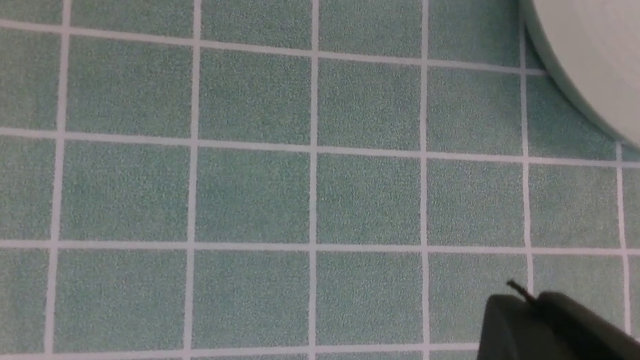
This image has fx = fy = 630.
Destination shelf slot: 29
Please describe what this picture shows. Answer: The picture shows a green surface with a grid of pale lines, part of a pale rounded object in the upper right corner, and a dark object at the lower right edge.
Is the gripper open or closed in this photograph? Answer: This cannot be determined, because only a dark part at the edge of the picture is visible.
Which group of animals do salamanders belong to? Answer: Amphibians.
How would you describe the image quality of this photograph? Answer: Slightly dim, soft and grainy.
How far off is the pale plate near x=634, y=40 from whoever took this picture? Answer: Approximately 0.308 m.
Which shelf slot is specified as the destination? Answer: The specified destination is shelf slot 29.
